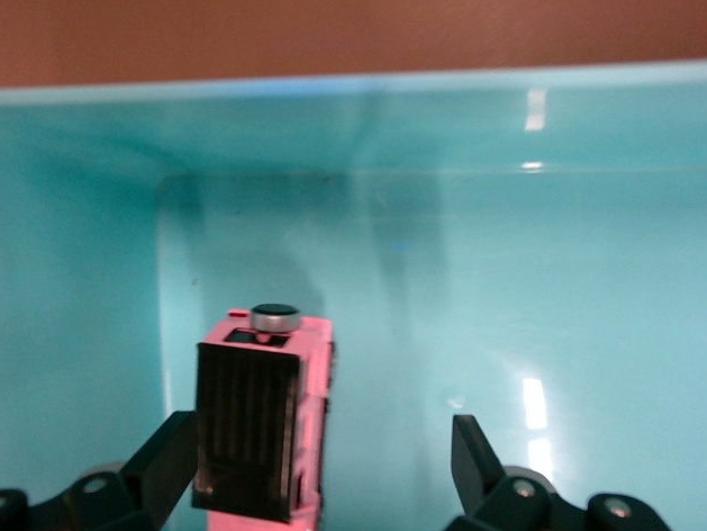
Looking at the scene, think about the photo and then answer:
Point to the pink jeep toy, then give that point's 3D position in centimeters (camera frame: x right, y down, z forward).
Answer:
(263,426), at (-3.2, 5.8, 15.5)

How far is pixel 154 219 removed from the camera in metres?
0.20

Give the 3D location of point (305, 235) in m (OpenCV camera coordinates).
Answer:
(-0.021, -0.013, 0.193)

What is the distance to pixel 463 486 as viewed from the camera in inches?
5.11

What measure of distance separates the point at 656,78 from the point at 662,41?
9.0cm

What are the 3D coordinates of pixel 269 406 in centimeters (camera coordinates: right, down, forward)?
(-3.0, 5.0, 15.4)

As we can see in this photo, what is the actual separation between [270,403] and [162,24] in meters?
0.17

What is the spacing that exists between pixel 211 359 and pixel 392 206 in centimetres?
9.5

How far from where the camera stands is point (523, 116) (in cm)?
12.9

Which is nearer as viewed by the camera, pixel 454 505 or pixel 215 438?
pixel 215 438

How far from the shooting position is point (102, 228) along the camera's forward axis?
0.556ft

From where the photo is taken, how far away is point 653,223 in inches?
6.82

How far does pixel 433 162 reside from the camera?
0.18 m

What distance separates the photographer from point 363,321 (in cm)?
19.2

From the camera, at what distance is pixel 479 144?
15.5 centimetres

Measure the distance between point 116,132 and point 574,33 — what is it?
17.7cm

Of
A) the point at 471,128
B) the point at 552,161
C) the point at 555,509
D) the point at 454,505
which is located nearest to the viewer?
the point at 555,509

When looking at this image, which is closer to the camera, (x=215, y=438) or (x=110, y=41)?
(x=215, y=438)
